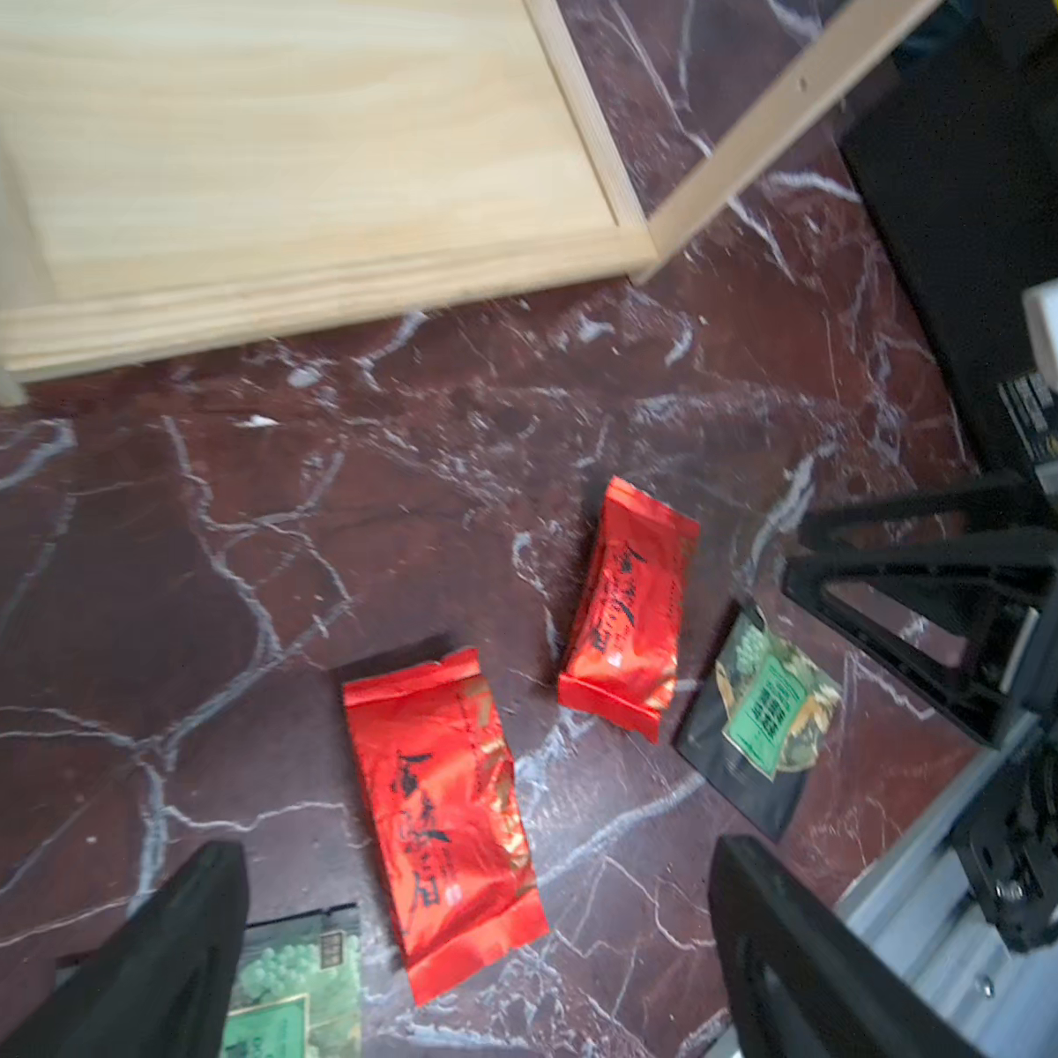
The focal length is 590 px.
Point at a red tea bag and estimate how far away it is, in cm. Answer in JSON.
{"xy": [435, 758], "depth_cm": 21.8}
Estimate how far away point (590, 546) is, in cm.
28.9
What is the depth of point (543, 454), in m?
0.290
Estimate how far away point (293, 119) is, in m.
0.249
